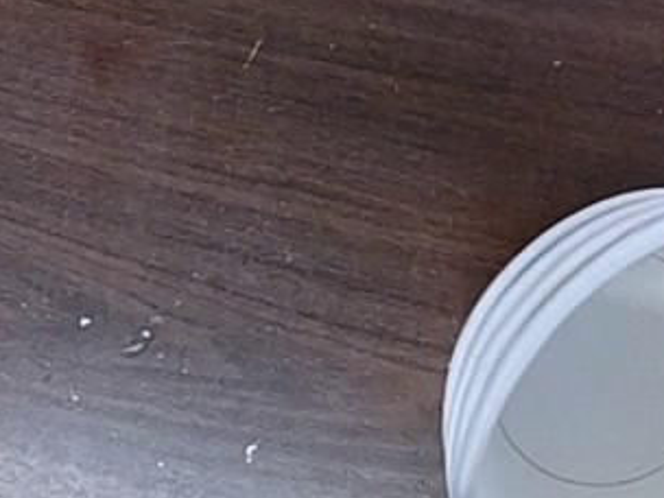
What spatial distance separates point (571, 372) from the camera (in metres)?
0.174

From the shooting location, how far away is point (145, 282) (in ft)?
0.758

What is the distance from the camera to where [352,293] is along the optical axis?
225 mm

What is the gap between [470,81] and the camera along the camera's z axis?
0.219m

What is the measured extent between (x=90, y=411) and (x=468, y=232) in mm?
136

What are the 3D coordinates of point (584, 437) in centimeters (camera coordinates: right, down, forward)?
(6.2, 4.9, 17.5)

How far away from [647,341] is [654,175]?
6.8 centimetres

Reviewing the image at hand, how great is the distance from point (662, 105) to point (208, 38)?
0.478ft

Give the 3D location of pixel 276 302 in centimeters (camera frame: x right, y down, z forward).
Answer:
(-1.7, 1.6, 22.7)

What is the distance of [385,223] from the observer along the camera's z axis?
223 mm

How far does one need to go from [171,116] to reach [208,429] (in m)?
0.098

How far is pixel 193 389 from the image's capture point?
231mm

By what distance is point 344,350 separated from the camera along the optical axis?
22.6cm

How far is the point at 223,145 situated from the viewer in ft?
0.744

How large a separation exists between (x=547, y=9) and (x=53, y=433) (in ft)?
0.700

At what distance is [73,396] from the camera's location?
0.772 ft

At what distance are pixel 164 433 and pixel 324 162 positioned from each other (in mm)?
101

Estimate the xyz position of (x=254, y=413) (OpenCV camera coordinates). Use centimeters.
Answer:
(-2.5, 5.2, 23.0)
